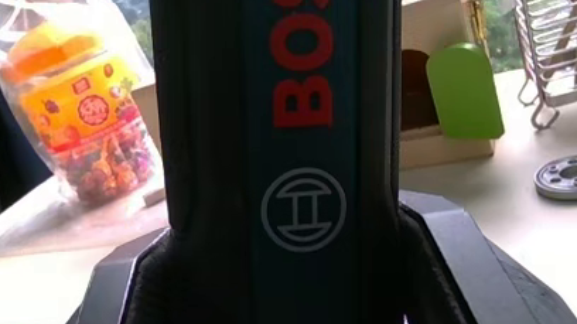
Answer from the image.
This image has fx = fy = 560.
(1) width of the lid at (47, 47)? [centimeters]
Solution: 4.8 cm.
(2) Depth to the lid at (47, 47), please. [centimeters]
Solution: 57.8 cm.
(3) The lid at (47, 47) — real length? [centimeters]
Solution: 8.8 cm.
